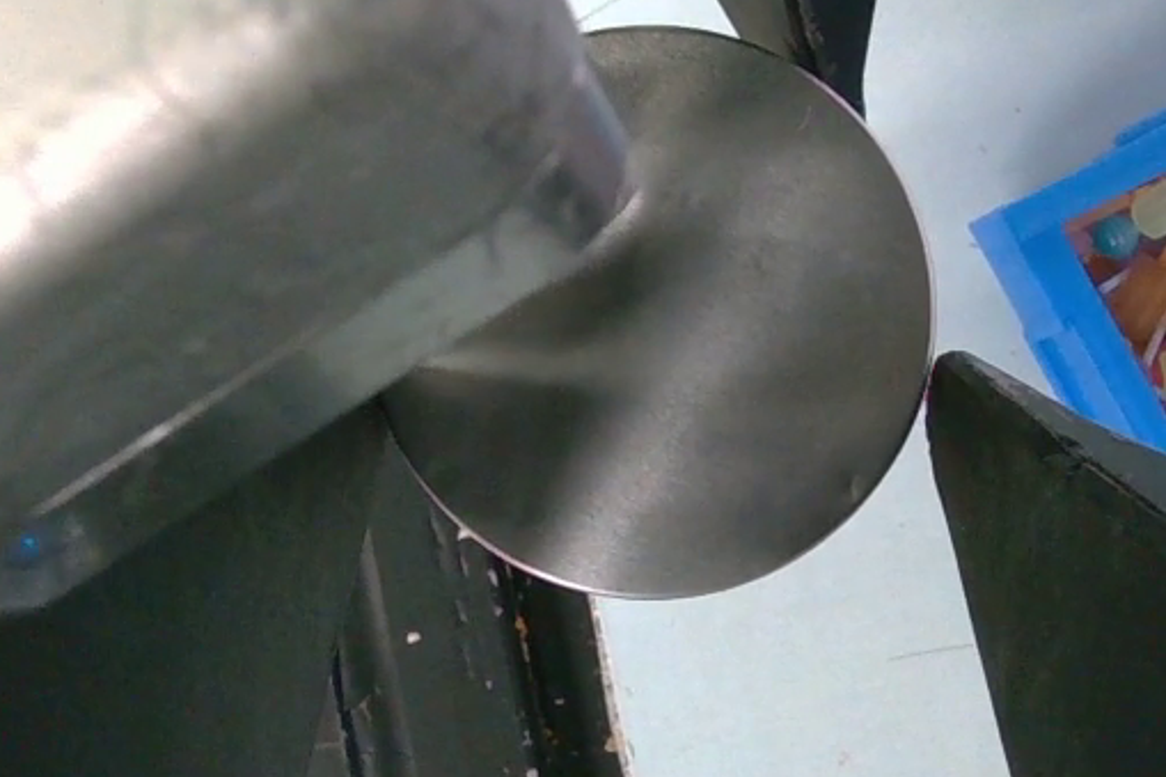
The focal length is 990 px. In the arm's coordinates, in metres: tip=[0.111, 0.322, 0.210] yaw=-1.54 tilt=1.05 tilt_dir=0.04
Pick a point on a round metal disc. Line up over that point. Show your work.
Round metal disc: at (654, 432)
Spot straight below the gripper: (647, 374)
Error right in the picture ≈ 0.001 m
Error up in the picture ≈ -0.008 m
Picture right, in the arm's axes = (cos(yaw), sin(yaw)) = (cos(-1.54), sin(-1.54)) = (0.031, -1.000)
Picture up, in the arm's axes = (-sin(yaw), cos(yaw)) = (1.000, 0.031)
Move = error right × picture right + error up × picture up = 0.001 × (0.031, -1.000) + (-0.008) × (1.000, 0.031) = (-0.008, -0.001) m
Goal = tip + move = (0.111, 0.322) + (-0.008, -0.001) = (0.103, 0.321) m
Length of the move = √((-0.008)² + (-0.001)²) = 0.008 m
Lined up before the move (within 0.02 m)? 0.008 < 0.02, so yes
